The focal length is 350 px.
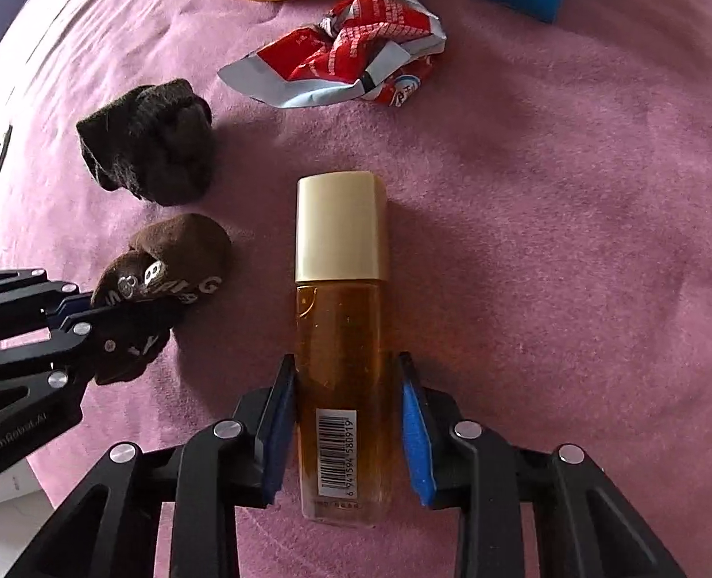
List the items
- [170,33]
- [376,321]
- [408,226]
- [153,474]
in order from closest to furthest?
1. [153,474]
2. [376,321]
3. [408,226]
4. [170,33]

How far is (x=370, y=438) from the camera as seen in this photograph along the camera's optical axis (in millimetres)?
101

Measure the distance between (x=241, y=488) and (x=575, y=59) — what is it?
195 mm

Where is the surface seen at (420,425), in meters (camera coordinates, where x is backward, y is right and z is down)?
(-0.083, 0.016, 0.034)

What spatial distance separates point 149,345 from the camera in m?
0.129

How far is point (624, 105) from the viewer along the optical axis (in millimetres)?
104

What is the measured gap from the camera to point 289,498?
0.427 feet

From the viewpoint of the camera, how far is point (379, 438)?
102mm

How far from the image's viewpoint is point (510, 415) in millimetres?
112

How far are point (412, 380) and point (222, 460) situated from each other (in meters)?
0.058

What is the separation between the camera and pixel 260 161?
14.2 cm

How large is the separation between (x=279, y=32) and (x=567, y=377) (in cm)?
20.7

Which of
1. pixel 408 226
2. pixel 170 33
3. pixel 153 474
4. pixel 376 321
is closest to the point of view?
pixel 153 474

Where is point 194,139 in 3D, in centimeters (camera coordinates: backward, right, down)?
(-12.5, -6.6, -6.1)

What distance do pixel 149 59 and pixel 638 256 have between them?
302mm

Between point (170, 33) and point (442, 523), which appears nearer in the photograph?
point (442, 523)

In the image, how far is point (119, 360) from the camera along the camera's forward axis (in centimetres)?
11.6

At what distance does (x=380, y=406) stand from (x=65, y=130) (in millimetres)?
325

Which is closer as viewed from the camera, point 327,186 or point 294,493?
point 327,186

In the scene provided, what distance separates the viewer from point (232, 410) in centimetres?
14.0

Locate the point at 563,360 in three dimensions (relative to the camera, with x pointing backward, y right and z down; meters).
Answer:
(-0.108, 0.074, 0.026)

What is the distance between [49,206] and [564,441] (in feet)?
1.188
